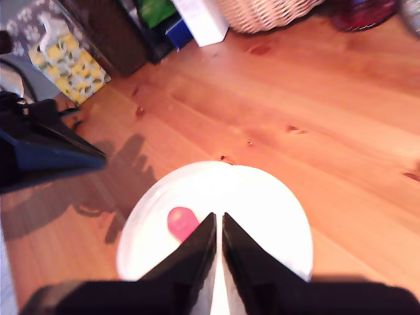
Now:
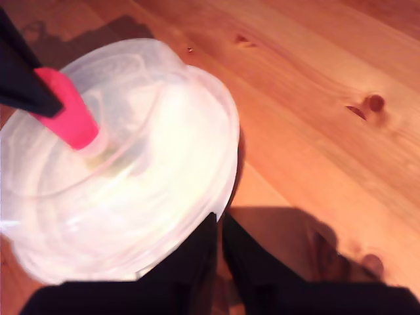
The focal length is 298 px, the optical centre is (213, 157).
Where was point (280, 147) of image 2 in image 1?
[350, 217]
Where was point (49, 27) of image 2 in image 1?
[132, 141]
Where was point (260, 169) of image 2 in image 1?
[337, 240]
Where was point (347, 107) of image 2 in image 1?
[404, 175]
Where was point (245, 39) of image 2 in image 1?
[295, 128]
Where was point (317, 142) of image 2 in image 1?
[384, 209]
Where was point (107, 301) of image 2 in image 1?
on the gripper
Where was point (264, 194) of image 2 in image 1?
[347, 263]
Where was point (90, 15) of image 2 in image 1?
[163, 127]
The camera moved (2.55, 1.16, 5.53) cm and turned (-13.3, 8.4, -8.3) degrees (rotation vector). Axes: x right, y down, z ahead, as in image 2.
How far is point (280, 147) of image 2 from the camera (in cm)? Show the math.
In image 1: (350, 217)
Lens distortion: small
Corrected for the turn = (350, 217) rotated by (13.3, -8.4, 8.3) degrees = (293, 160)
Disparity in x = 293 - 280 = 13 px
Pixels from centre = 293 - 213 = 80 px
Depth = (focal length * move right - pixels from centre * move ahead) / disparity = (298 * 2.55 - 80 * 5.53) / 13 = (759.9 - 442.4) / 13 = 317.5 / 13 = 24.4 cm
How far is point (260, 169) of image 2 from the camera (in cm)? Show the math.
In image 1: (337, 240)
Lens distortion: small
Corrected for the turn = (337, 240) rotated by (13.3, -8.4, 8.3) degrees = (277, 179)
Disparity in x = 277 - 260 = 17 px
Pixels from centre = 277 - 213 = 64 px
Depth = (focal length * move right - pixels from centre * move ahead) / disparity = (298 * 2.55 - 64 * 5.53) / 17 = (759.9 - 353.92) / 17 = 405.98 / 17 = 23.9 cm
